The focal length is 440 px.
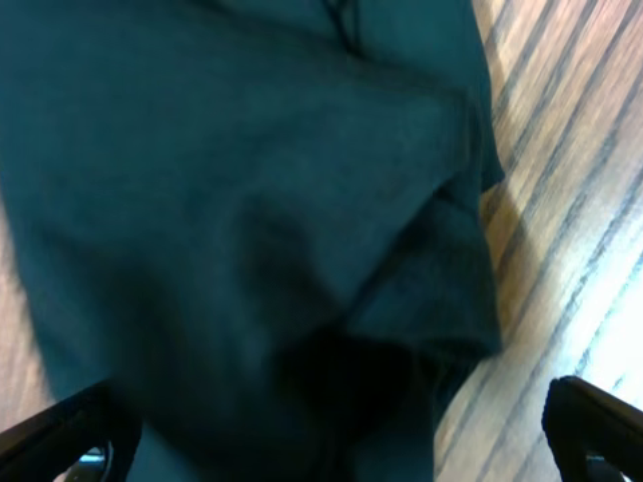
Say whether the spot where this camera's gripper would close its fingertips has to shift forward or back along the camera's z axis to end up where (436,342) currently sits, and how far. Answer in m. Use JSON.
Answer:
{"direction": "forward", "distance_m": 0.022}

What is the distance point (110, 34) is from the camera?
13.5 cm

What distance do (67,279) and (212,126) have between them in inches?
3.12

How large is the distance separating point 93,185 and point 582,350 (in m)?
0.16

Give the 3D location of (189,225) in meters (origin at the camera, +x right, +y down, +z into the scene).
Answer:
(-0.041, -0.005, 0.137)

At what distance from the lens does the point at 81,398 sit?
80 mm

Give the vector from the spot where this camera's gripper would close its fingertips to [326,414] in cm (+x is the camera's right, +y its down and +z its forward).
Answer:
(-0.3, 1.9, 3.8)

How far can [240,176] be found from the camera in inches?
5.02

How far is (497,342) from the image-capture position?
115 millimetres

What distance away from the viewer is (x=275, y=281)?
0.13 metres

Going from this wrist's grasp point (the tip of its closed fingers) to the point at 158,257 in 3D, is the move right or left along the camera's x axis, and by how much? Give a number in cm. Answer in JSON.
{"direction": "left", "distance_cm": 5.7}

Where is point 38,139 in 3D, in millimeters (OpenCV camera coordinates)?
(-96, -34, 151)

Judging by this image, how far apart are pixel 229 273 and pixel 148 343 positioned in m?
0.04

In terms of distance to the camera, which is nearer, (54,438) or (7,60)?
(54,438)

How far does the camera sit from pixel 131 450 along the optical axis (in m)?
0.10

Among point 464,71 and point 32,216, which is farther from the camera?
point 32,216

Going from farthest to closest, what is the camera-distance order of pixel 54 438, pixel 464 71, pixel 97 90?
pixel 97 90 > pixel 464 71 > pixel 54 438

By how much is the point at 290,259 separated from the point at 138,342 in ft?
0.22

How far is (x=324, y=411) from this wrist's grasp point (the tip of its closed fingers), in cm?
4.2

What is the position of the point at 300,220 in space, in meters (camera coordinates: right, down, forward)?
(-0.006, -0.006, 0.122)

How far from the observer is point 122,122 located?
139 millimetres

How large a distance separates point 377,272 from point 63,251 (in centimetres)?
11.1

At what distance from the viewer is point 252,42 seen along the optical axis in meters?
0.12

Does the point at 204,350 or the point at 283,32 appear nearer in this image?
the point at 283,32

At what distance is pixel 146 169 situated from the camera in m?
0.14

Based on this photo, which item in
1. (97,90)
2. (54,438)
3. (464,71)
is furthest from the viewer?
(97,90)

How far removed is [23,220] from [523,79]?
17.1 cm
